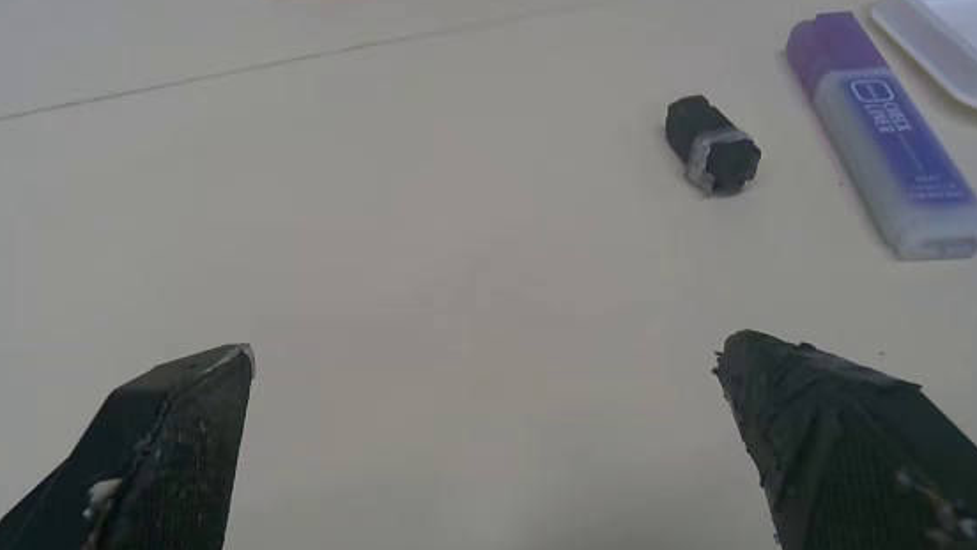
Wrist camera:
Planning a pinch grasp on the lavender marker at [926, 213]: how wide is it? ~0.028 m
